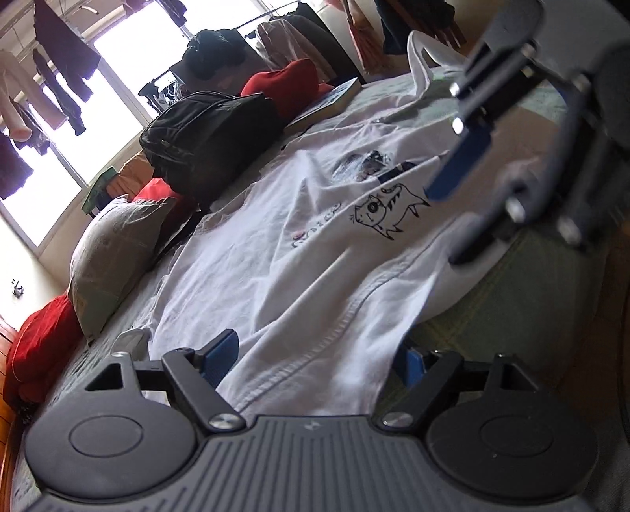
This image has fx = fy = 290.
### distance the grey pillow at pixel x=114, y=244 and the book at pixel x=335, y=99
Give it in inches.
27.3in

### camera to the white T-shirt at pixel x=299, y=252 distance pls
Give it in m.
0.232m

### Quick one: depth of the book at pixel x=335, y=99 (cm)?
68.4cm

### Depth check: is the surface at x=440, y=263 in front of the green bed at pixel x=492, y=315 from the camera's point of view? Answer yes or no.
No

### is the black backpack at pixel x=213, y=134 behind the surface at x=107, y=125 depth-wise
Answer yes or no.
No

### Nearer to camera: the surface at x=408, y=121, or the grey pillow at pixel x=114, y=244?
The surface at x=408, y=121

